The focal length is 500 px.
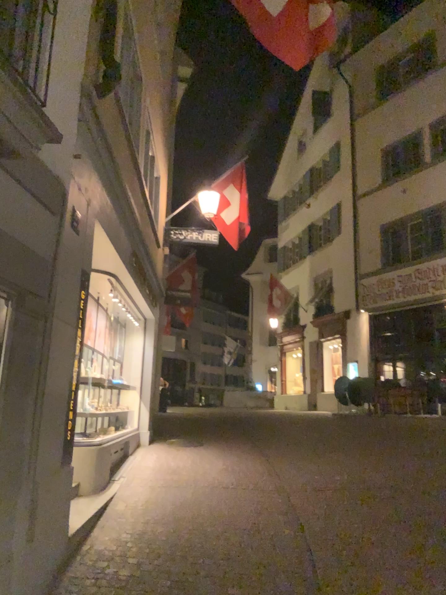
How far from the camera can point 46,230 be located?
3.00 meters

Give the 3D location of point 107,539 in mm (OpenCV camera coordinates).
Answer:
(-918, 1974, 3953)

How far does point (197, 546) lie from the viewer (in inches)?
154

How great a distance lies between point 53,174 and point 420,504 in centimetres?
452

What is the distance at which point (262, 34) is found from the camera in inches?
152

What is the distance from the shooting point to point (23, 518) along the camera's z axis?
2.79 meters

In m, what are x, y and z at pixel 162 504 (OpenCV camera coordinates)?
(-0.58, 2.09, 4.86)

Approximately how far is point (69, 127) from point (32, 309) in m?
1.27

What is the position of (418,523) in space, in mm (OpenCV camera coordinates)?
(1763, 2084, 4465)

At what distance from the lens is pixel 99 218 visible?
15.2 feet

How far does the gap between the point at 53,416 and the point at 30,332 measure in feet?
2.28

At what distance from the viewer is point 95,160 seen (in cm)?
417

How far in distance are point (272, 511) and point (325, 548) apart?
858 mm

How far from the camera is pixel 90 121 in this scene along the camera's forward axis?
3928 mm

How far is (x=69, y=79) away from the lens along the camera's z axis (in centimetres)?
324

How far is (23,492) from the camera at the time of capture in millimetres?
2770
